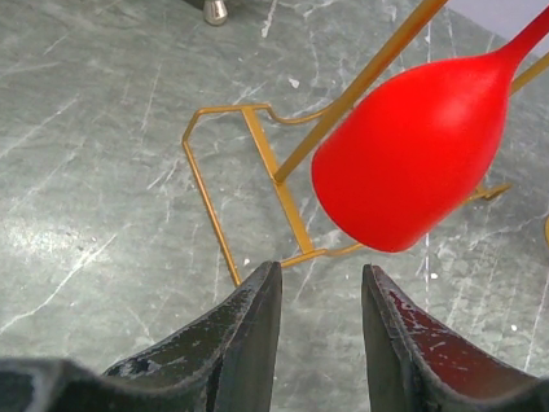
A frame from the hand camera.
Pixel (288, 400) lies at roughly 41 centimeters from the camera.
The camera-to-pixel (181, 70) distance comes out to 52 centimeters.
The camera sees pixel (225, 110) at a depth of 48 centimeters.
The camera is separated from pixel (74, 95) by 46 centimeters.
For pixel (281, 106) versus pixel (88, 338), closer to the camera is pixel (88, 338).
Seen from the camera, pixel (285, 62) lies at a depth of 57 centimeters.
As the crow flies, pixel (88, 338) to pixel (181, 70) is 27 centimeters.
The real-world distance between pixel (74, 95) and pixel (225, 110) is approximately 13 centimeters.
